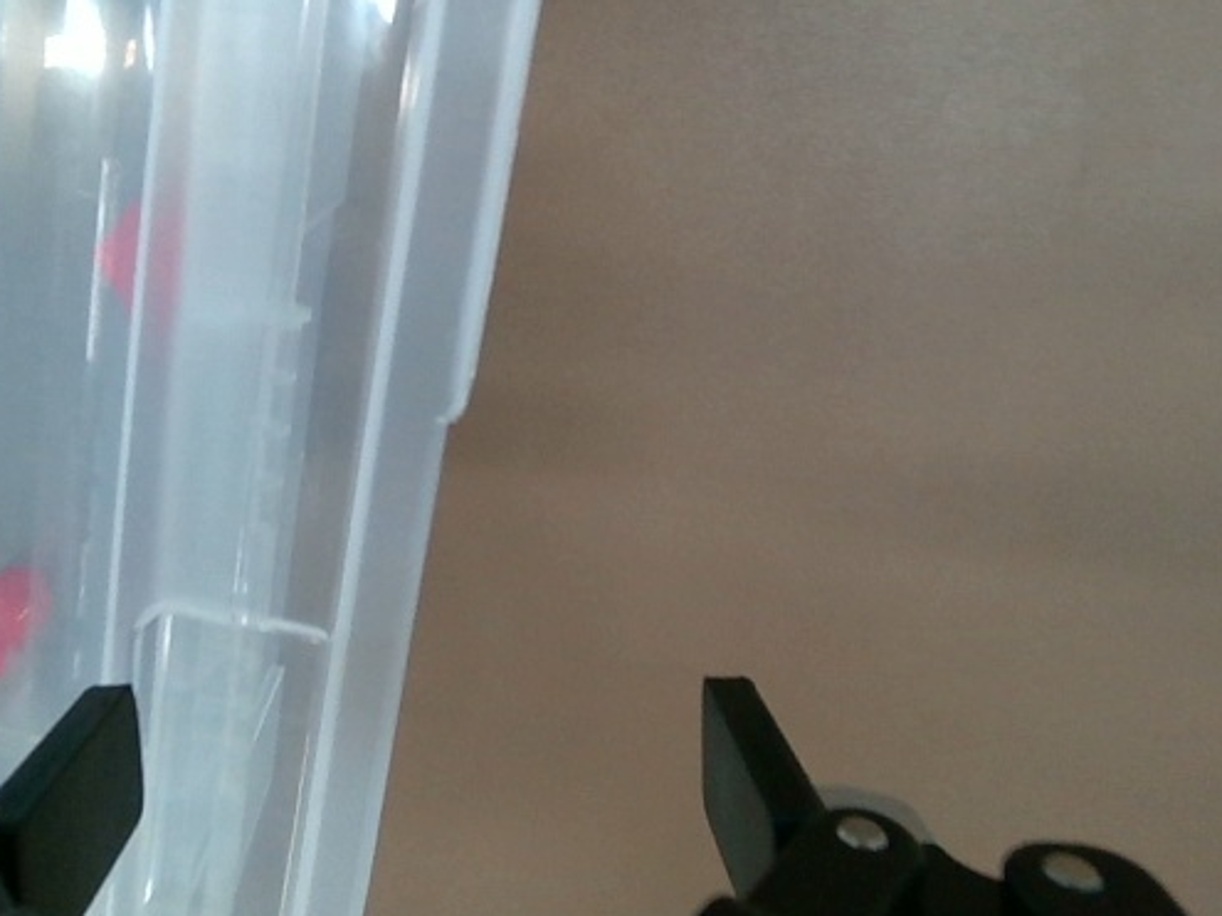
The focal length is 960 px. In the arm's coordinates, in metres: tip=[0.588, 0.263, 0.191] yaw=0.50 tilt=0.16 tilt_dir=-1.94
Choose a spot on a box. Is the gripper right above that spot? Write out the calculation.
Box: at (109, 72)
Where the gripper would land: (515, 399)
Offset right in the image ≈ -0.137 m
Offset up in the image ≈ 0.117 m
Image right, in the arm's axes = (cos(yaw), sin(yaw)) = (cos(0.50), sin(0.50)) = (0.878, 0.479)
Image up, in the arm's axes = (-sin(yaw), cos(yaw)) = (-0.479, 0.878)
Move = offset right × image right + offset up × image up = -0.137 × (0.878, 0.479) + 0.117 × (-0.479, 0.878) = (-0.176, 0.037) m
Target = tip + move = (0.588, 0.263) + (-0.176, 0.037) = (0.412, 0.300) m
Length of the move = √((-0.176)² + 0.037²) = 0.180 m
Lined up (within 0.02 m)? 0.180 ≥ 0.02, so no
